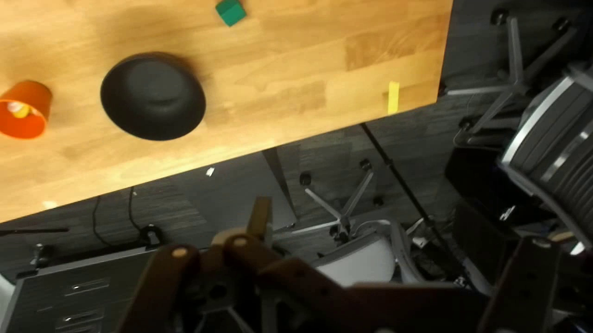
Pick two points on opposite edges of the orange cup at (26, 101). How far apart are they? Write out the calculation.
True size ≈ 9.6 cm
Endpoints: (26, 81), (26, 138)
Size in the image = 138 - 81 = 57 px
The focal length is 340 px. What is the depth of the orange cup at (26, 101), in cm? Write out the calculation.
Depth = focal length × true size / size in the image = 340 × 9.6 / 57 = 57.3 cm
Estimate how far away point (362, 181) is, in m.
1.95
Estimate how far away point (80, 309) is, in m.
1.62
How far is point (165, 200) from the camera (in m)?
1.82
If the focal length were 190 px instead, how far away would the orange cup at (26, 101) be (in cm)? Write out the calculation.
Depth = focal length × true size / size in the image = 190 × 9.6 / 57 = 32.0 cm
